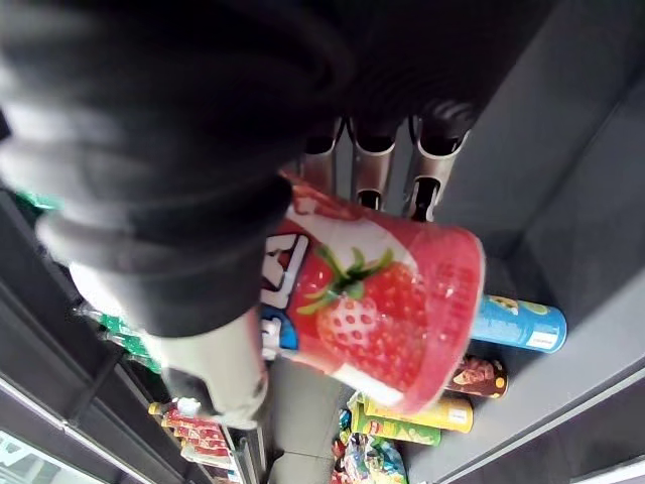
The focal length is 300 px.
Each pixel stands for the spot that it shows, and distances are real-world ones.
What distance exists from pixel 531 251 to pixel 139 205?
56.6 centimetres

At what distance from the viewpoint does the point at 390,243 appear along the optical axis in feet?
0.32

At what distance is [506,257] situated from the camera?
1.742 feet

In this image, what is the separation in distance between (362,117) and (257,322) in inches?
2.50

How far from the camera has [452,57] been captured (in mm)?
66

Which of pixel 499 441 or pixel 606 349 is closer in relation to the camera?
pixel 606 349

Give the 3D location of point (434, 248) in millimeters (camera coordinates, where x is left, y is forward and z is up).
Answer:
(-38, 97, 2)

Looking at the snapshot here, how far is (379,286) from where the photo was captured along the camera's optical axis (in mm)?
94

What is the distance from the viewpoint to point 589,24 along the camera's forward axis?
322mm

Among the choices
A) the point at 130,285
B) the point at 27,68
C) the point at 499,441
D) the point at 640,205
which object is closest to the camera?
the point at 27,68

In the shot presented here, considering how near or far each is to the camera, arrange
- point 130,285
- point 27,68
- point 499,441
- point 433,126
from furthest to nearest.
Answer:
point 499,441
point 433,126
point 130,285
point 27,68

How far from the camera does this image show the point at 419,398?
0.318ft

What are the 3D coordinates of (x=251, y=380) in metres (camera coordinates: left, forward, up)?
(0.019, 0.089, -0.037)

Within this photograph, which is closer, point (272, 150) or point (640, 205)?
point (272, 150)

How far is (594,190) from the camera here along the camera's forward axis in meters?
0.39

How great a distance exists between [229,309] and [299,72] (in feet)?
0.17

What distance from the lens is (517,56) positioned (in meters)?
0.07

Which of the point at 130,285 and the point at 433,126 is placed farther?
the point at 433,126

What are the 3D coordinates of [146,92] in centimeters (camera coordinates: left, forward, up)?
(2.3, 4.1, 2.2)

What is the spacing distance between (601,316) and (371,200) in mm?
374

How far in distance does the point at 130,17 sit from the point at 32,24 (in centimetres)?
1.2

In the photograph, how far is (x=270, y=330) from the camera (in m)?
0.10

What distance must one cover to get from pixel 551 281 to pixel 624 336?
0.426ft
